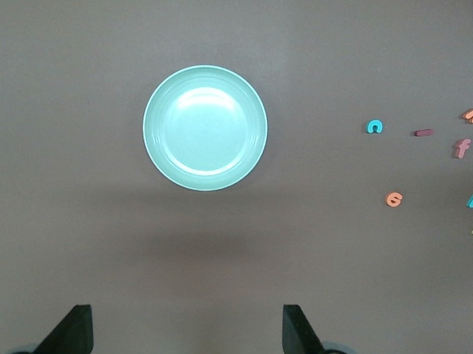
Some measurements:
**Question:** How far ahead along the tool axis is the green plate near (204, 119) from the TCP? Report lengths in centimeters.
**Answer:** 38.0 cm ahead.

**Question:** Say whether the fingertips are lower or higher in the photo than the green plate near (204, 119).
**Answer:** The fingertips are lower in the photo.

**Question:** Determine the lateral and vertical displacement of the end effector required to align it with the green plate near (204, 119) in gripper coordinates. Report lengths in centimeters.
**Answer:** Go 0.3 cm right and 14.4 cm up.

